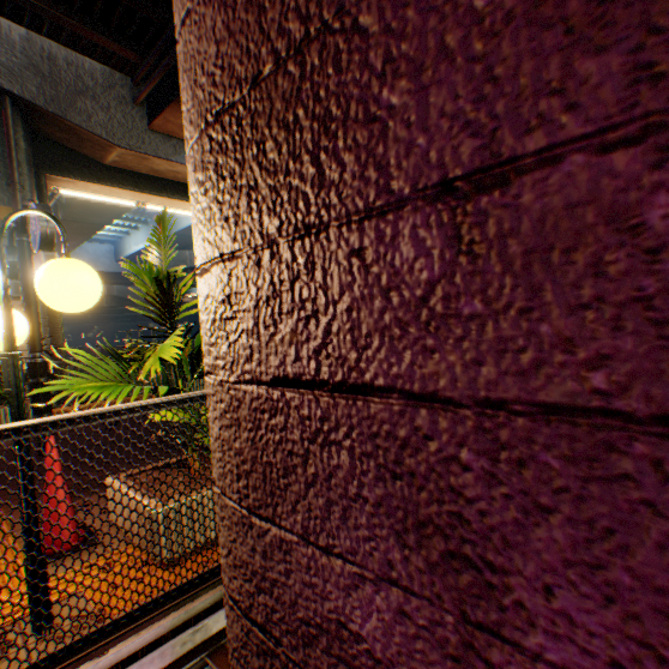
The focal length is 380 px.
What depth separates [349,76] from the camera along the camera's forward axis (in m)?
0.81

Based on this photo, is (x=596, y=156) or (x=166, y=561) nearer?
(x=596, y=156)

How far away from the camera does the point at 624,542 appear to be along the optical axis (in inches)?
19.8

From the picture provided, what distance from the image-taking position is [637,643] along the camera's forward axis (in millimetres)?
497

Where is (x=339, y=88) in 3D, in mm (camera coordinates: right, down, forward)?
(14, -517, 832)

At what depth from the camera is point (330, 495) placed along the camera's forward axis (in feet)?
3.05

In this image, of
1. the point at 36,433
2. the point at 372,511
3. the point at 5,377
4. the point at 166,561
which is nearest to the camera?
the point at 372,511

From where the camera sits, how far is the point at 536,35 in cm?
56

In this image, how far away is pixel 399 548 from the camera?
78 cm

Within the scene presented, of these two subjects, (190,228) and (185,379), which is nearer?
(185,379)

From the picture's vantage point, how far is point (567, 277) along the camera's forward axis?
1.78ft

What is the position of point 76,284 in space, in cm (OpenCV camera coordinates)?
(-128, -24, 199)

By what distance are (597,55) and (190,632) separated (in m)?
3.02

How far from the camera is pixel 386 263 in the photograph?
30.3 inches

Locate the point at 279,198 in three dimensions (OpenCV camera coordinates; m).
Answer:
(-0.14, -0.34, 1.00)

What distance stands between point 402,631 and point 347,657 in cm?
24

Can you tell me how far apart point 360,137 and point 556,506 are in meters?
0.76

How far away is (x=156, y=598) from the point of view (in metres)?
2.13

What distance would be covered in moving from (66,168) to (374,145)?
13.8 metres

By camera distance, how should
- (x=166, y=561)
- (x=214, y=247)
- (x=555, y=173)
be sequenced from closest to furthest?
(x=555, y=173)
(x=214, y=247)
(x=166, y=561)

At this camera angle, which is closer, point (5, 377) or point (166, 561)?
point (5, 377)

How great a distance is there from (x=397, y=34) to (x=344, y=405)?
29.0 inches

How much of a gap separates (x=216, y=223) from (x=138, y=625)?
7.03 feet
